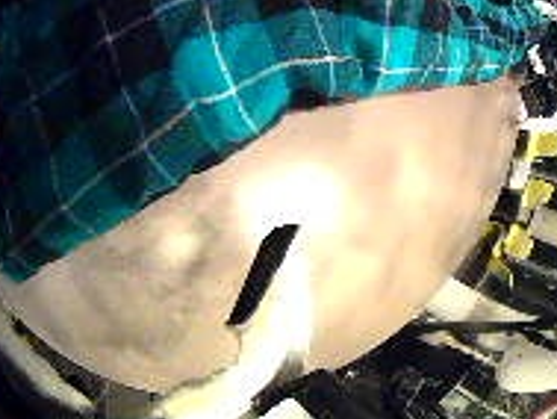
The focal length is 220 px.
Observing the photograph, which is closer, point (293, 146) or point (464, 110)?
point (293, 146)

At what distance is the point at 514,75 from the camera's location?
0.656ft

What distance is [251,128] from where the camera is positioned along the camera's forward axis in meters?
0.090

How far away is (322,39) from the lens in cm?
7.7

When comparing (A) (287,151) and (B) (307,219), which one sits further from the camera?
(B) (307,219)

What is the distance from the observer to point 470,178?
23.2 centimetres

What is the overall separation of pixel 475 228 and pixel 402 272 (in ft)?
0.768

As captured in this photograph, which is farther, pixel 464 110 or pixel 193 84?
pixel 464 110

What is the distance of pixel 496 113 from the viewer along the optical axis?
209 mm

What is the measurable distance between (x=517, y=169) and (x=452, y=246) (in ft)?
12.768

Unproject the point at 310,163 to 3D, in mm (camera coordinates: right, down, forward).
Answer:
(19, -26, 129)

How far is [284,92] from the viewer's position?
0.287 feet

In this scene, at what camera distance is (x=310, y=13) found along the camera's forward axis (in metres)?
0.070

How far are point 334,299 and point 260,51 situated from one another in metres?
0.198

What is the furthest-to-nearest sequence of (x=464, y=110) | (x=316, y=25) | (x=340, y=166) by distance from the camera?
1. (x=464, y=110)
2. (x=340, y=166)
3. (x=316, y=25)

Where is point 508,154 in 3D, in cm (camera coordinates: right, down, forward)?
(46.8, -7.8, 29.4)

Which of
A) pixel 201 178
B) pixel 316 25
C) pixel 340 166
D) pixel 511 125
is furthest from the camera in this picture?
pixel 511 125

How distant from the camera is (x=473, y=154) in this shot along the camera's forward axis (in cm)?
21.3

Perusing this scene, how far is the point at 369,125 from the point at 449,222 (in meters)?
0.216

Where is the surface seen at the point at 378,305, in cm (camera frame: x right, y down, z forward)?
(10.8, 11.8, 24.3)

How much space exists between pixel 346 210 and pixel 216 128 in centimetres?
10.8

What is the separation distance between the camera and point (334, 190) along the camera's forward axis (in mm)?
145

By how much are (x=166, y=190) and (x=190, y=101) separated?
0.115ft
